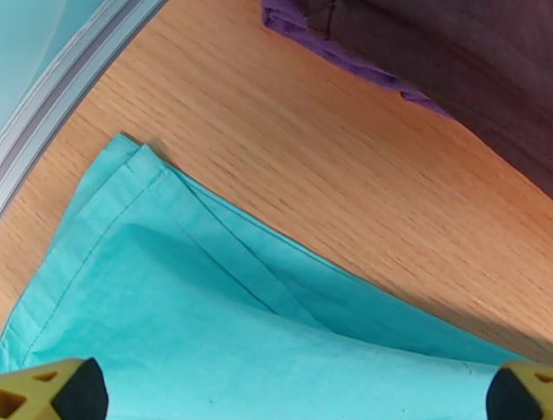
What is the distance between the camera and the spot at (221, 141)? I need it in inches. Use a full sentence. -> From the lens, the spot at (221, 141) is about 9.1 inches away.
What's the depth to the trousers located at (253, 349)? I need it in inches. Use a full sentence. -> The distance from the camera to the trousers located at (253, 349) is 8.3 inches.
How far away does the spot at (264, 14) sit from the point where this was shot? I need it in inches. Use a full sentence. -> The z-distance from the camera to the spot at (264, 14) is 9.1 inches.
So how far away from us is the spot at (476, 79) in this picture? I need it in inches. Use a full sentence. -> Looking through the camera, the spot at (476, 79) is about 7.6 inches away.
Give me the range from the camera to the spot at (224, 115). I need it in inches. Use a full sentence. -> From the lens, the spot at (224, 115) is about 9.2 inches away.
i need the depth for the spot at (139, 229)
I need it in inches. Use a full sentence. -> The range from the camera to the spot at (139, 229) is 8.7 inches.
